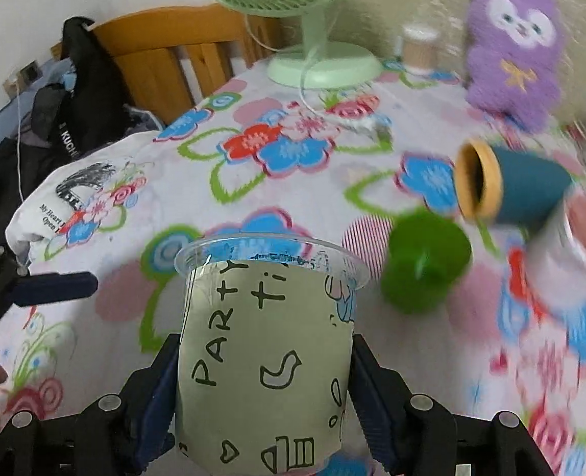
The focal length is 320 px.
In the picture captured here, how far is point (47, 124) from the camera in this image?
0.629 metres

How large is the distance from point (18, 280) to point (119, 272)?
0.120m

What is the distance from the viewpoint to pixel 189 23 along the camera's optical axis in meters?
0.530

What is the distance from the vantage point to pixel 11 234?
1.400ft

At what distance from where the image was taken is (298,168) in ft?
0.944

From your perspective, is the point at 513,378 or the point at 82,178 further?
the point at 82,178

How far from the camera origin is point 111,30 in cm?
61.5

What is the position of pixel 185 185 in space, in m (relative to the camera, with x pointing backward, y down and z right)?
(-0.294, -0.053, -0.105)

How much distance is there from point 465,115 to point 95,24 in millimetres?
976

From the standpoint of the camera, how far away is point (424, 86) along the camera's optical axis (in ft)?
1.260

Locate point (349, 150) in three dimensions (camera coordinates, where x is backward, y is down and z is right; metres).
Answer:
(-0.299, -0.087, 0.056)

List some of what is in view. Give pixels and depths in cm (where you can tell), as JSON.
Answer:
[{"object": "cup", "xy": [261, 362], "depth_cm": 8.1}, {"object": "tabletop", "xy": [574, 372]}]

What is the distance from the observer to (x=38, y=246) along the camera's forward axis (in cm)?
40.1

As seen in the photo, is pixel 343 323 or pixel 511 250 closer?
pixel 343 323

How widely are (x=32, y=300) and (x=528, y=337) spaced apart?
0.310 metres

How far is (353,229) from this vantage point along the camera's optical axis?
0.238 m

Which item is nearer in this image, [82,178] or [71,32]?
[82,178]

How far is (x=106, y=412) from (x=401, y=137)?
0.332 m
